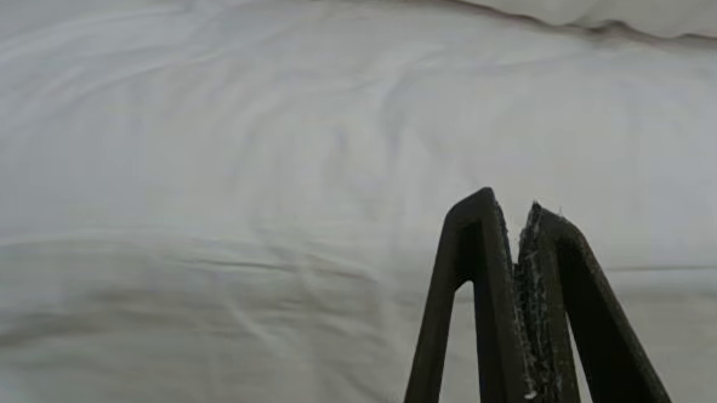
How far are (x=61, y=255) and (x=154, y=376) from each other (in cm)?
8.5

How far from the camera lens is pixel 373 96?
0.490 meters

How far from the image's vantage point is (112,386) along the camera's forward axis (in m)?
0.466

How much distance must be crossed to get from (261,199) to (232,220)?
1.9 centimetres

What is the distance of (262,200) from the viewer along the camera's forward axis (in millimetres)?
429

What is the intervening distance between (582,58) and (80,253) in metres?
0.329

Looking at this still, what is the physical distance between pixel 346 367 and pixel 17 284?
18.3cm

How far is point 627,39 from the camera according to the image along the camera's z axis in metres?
0.535

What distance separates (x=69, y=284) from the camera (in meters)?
0.440

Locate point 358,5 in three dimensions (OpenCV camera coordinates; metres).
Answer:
(0.001, -0.149, 0.617)

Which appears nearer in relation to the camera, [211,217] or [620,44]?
[211,217]

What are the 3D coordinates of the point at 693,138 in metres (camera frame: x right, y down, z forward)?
(0.190, -0.036, 0.429)

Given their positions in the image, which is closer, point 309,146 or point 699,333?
point 699,333

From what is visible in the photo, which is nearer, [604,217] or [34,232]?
[604,217]

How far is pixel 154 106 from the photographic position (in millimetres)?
496

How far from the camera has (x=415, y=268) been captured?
404 mm

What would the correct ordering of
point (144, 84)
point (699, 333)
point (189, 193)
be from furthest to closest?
point (144, 84), point (189, 193), point (699, 333)

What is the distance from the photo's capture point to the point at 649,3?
505 millimetres

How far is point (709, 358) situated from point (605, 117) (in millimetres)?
151

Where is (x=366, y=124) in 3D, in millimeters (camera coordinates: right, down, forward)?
(6, -44, 465)

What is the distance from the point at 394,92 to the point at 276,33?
0.128 meters

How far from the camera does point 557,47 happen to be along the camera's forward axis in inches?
20.90

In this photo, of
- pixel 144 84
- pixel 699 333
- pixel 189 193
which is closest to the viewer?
pixel 699 333
